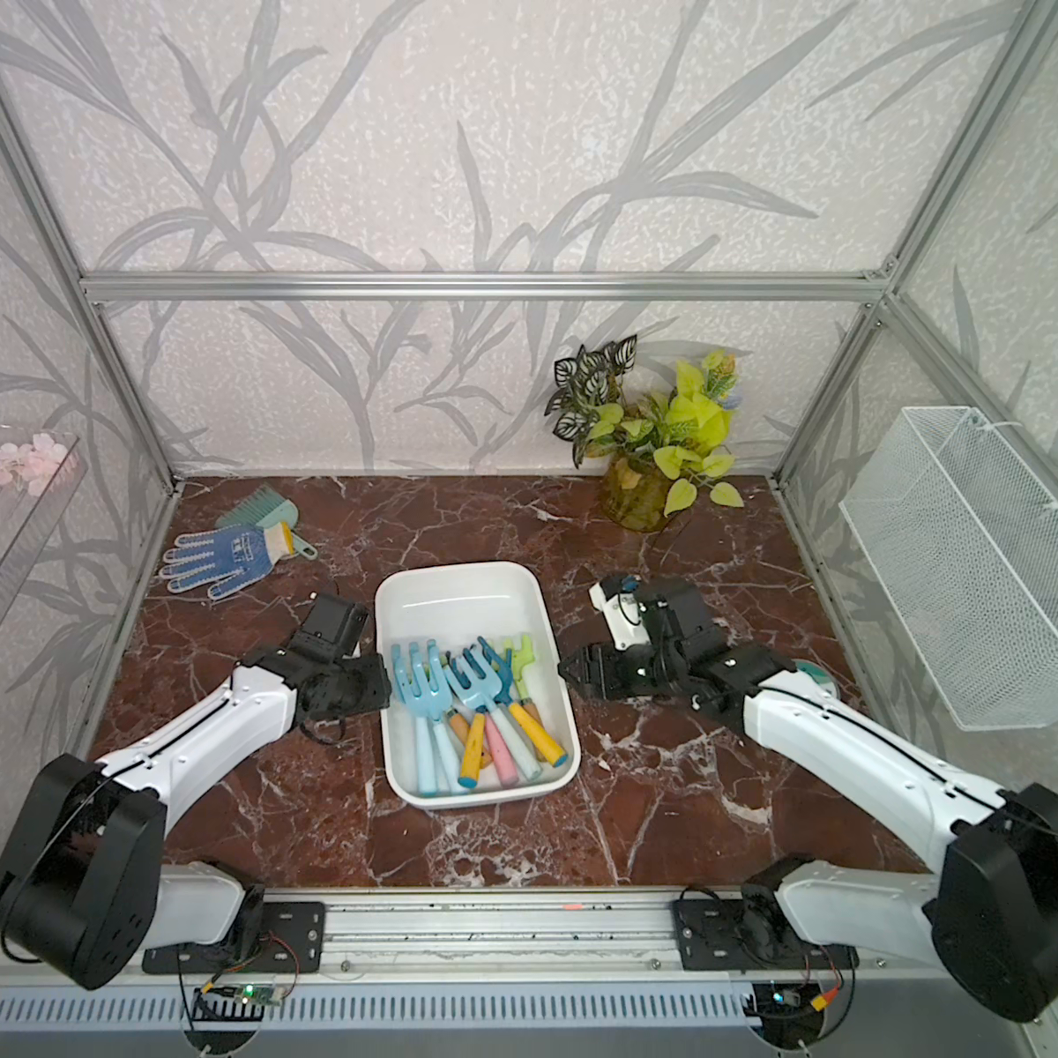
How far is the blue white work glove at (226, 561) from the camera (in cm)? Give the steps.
Physical size ~ 22.8 cm
Edge pixels: (159, 573), (293, 549)
Size in the image = sqrt((293 - 159)**2 + (573 - 549)**2) = 136 px
Focal length ~ 650 px
Depth = focal length * physical size / size in the image = 650 * 22.8 / 136 = 109.0 cm
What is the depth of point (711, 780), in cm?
87.1
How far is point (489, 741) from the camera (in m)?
0.885
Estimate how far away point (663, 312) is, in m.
1.027
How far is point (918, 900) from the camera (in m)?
0.494
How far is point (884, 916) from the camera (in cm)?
52.2
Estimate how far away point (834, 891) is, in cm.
58.1
